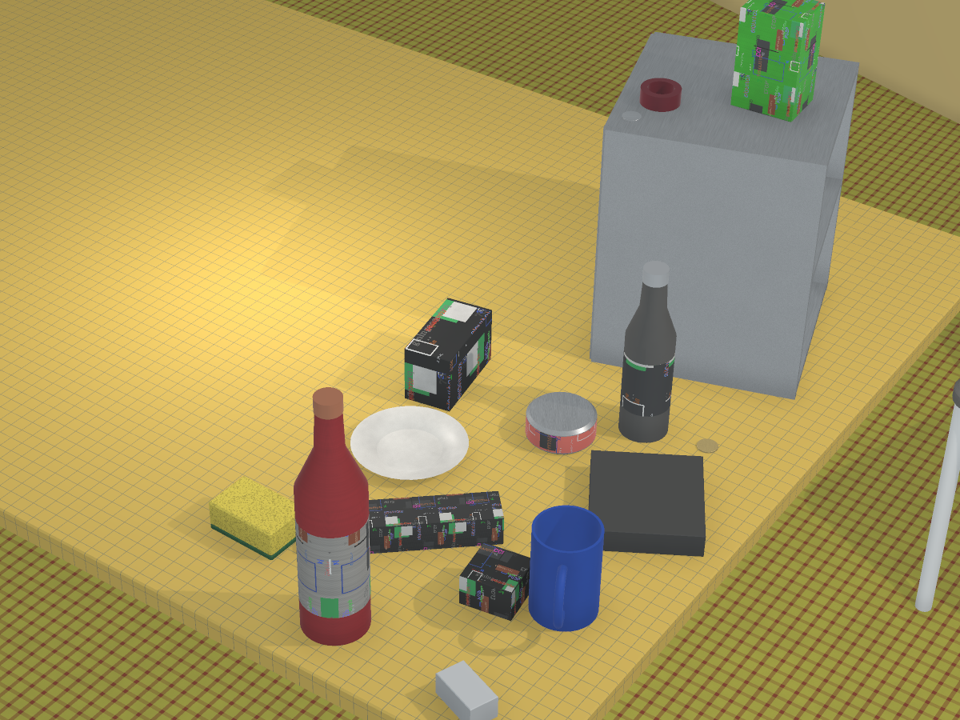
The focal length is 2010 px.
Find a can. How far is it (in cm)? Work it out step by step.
Position in the image: (561, 422)
Opposite edges: (526, 423), (596, 423)
Span in the image = 596 − 526 = 70 px
Actual span ≈ 8.3 cm
Depth = focal length × actual span ÷ span in the image = 2010 × 8.3 ÷ 70 = 238.3 cm
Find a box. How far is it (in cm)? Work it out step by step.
Position in the image: (435, 522)
Opposite edges: (434, 495), (437, 548)
Span in the image = √((437 − 434)² + (548 − 495)²) = 53 px
Actual span ≈ 5.9 cm
Depth = focal length × actual span ÷ span in the image = 2010 × 5.9 ÷ 53 = 223.8 cm
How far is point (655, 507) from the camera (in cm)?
225.8
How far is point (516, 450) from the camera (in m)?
2.385
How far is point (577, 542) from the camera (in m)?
2.156
